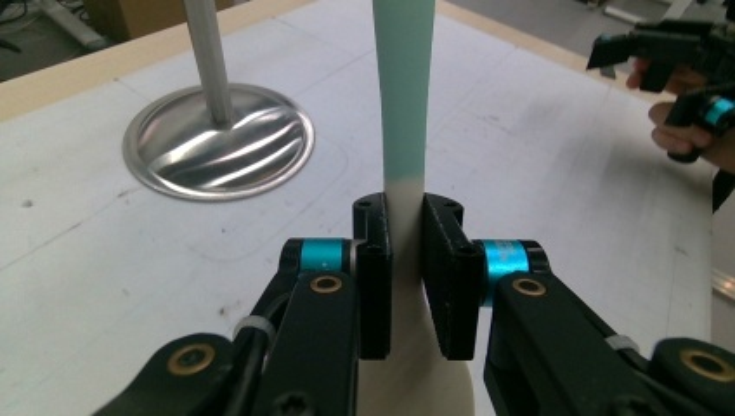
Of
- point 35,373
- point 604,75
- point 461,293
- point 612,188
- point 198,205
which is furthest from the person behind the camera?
point 604,75

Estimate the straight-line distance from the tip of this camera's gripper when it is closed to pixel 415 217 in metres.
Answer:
0.019

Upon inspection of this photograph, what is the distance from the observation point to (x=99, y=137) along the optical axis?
29.2cm

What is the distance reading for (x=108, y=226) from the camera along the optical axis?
243mm

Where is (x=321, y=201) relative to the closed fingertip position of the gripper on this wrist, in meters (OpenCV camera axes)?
(-0.044, -0.012, 0.167)

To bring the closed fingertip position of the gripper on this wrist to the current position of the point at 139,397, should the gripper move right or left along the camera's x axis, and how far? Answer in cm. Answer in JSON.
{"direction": "left", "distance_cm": 3.9}

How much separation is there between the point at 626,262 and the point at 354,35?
1.235 feet

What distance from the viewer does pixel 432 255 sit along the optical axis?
8.9 cm

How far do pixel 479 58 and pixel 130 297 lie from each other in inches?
17.45

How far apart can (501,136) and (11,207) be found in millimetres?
388

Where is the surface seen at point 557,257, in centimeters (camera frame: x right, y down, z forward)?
(14.0, 3.6, 27.7)

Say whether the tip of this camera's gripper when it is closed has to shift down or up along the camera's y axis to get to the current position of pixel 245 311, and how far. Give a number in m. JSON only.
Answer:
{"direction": "down", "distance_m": 0.053}

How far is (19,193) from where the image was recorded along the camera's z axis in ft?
0.817

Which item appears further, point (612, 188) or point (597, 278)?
point (612, 188)

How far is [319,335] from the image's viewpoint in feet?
0.184

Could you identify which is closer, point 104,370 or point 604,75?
point 104,370

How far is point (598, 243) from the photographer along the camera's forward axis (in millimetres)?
292

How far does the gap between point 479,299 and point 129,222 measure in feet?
0.812

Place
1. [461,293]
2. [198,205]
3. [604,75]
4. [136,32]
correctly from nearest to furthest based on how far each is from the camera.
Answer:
[461,293] < [198,205] < [604,75] < [136,32]

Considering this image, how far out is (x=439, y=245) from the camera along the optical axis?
8.4 centimetres

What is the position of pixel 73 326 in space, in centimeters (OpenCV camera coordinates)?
(-15.8, 6.4, 20.0)

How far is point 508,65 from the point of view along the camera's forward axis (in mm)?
467

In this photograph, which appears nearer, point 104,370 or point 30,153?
point 104,370

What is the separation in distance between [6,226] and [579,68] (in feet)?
2.028

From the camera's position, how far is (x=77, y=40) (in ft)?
4.825

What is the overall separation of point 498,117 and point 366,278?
356mm

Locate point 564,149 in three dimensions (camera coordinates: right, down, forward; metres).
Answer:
(0.191, -0.057, 0.365)
